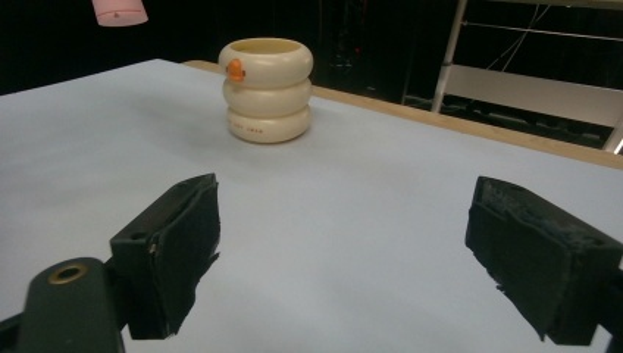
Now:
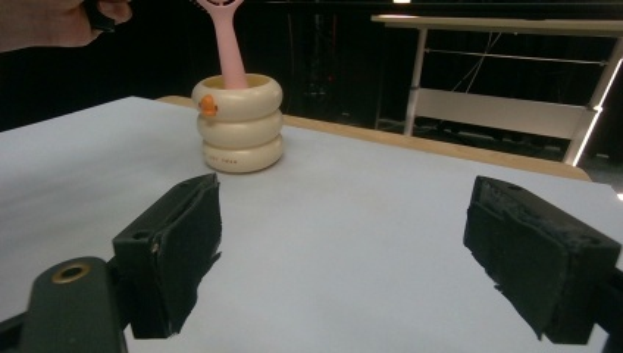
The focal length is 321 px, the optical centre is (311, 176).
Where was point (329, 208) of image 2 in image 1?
[356, 185]
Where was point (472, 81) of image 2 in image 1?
[510, 59]
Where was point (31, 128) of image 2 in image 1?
[60, 87]
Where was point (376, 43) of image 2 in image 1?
[410, 13]
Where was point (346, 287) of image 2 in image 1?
[371, 269]
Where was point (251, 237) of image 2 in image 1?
[275, 210]
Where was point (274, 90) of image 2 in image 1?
[304, 57]
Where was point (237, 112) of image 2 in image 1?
[265, 79]
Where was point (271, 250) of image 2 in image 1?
[294, 225]
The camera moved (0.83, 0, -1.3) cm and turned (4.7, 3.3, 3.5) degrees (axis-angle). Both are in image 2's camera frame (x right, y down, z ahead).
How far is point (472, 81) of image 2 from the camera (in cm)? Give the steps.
In image 1: (510, 59)
Lens distortion: small
With the camera's turn undone = (510, 59) rotated by (-4.7, -3.3, -3.5) degrees = (474, 81)
Disparity in x = 474 - 472 = 2 px, too small to triangulate
Estimated depth ≈ 175.2 cm
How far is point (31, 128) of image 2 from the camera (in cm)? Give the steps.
In image 1: (60, 87)
Lens distortion: small
With the camera's turn undone = (60, 87) rotated by (-4.7, -3.3, -3.5) degrees = (29, 128)
Disparity in x = 29 - 31 = -2 px, too small to triangulate
Estimated depth ≈ 50.7 cm
